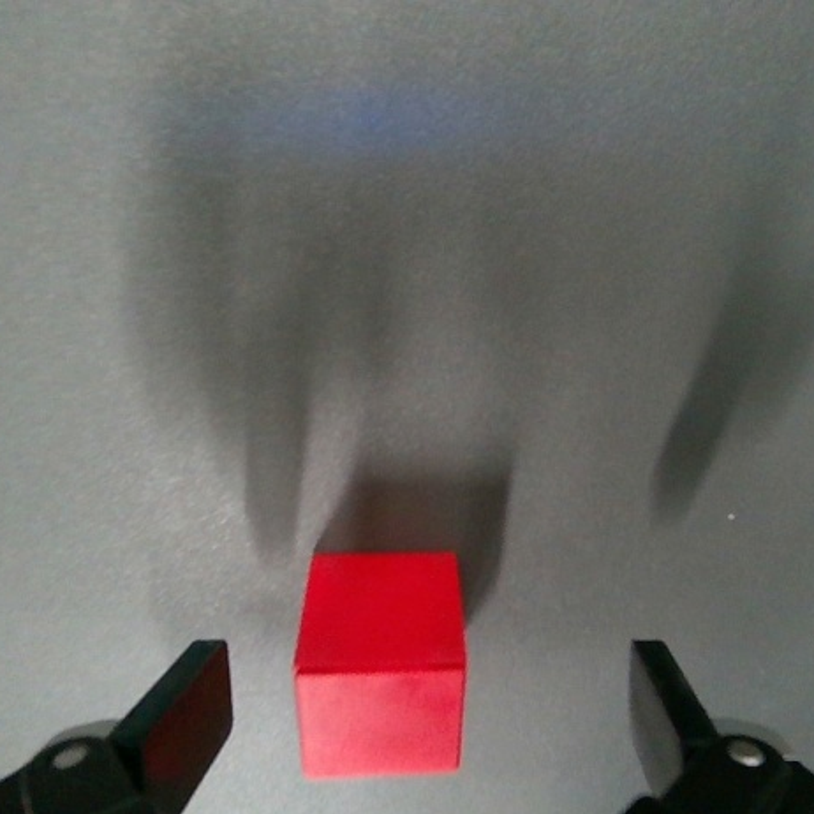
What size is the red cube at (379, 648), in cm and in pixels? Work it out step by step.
Physical size ~ 4.7 cm
Endpoints: (378, 554), (382, 774)
Size in pixels = sqrt((382 - 378)**2 + (774 - 554)**2) = 220 px
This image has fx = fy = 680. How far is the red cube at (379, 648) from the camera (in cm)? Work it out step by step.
Distance from the camera = focal length * physical size / size in pixels = 680 * 4.7 / 220 = 14.5 cm
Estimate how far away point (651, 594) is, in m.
0.174
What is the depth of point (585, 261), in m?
0.132
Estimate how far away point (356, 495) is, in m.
0.153
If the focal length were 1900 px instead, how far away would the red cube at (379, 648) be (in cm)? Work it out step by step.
Distance from the camera = focal length * physical size / size in pixels = 1900 * 4.7 / 220 = 40.6 cm
